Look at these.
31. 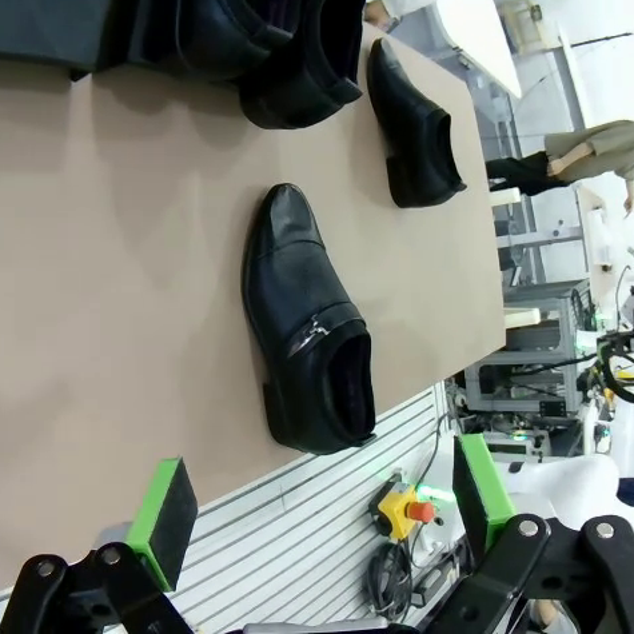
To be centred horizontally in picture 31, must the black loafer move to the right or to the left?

Right.

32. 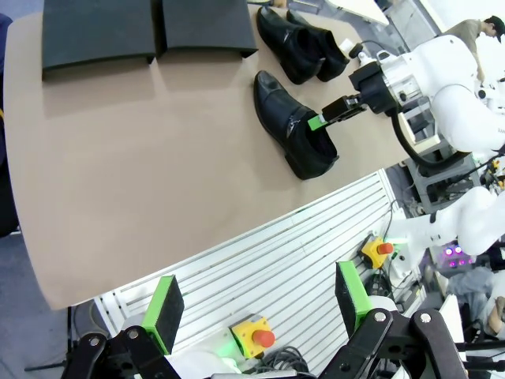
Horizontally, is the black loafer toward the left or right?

Right.

